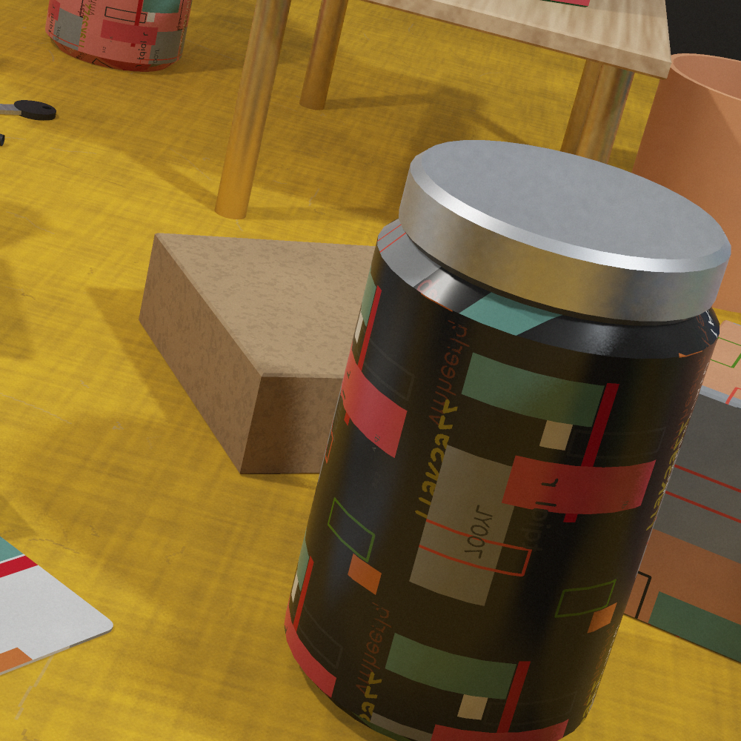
- between the key near (30, 110) and the spot at pixel (689, 551) which is further from camera
- The key near (30, 110).
- From this vantage point, how far off is the jar near (502, 442)?
- 13.7in.
- Quick one: depth of the spot at pixel (495, 401)?
- 13.6in.
- Out of the spot at pixel (344, 356) and the spot at pixel (467, 733), which is closer in?
- The spot at pixel (467, 733).
- Is the spot at pixel (476, 375) more distant from the camera than 20in? Reply YES or NO.
- NO.
- Looking at this photo, what's the depth of the spot at pixel (107, 141)?
- 28.8in.
- Can you tell how far the spot at pixel (437, 490) is from the camera?
- 14.0in.
